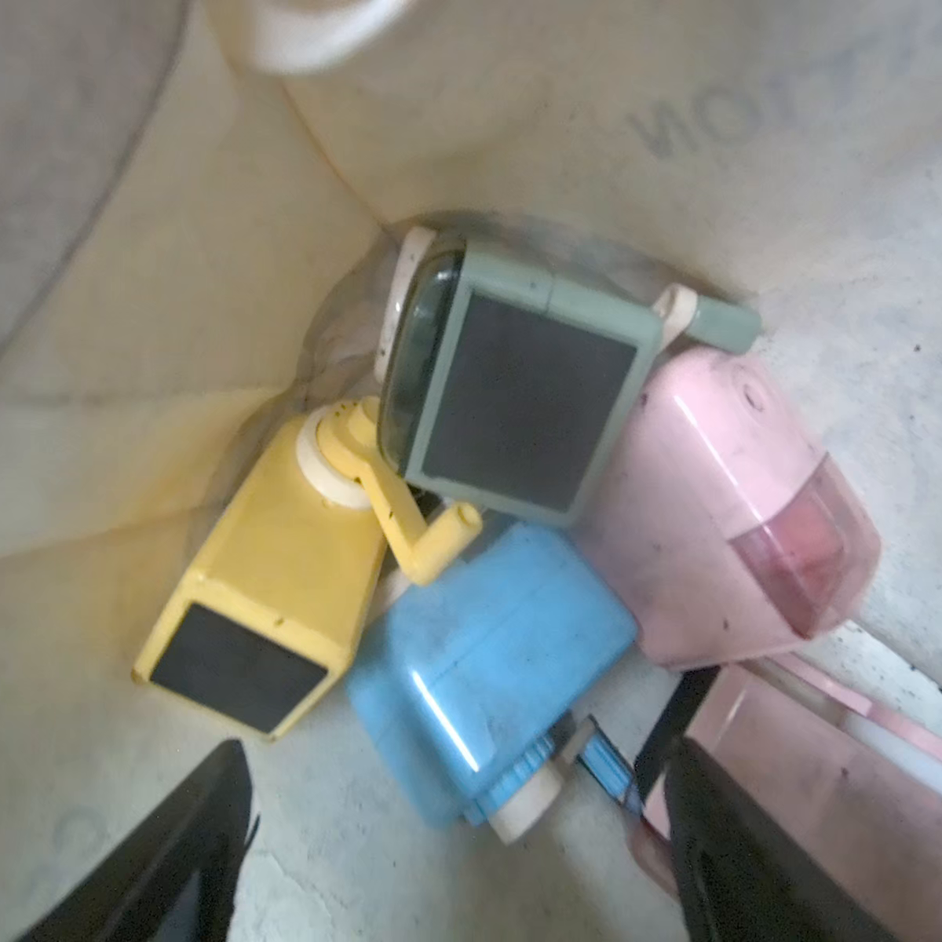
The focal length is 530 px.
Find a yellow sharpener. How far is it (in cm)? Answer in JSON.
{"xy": [250, 645], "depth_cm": 13.0}
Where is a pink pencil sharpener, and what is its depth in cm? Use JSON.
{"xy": [727, 534], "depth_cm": 14.2}
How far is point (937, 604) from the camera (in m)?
0.161
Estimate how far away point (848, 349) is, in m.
0.150
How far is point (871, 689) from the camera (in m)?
0.165
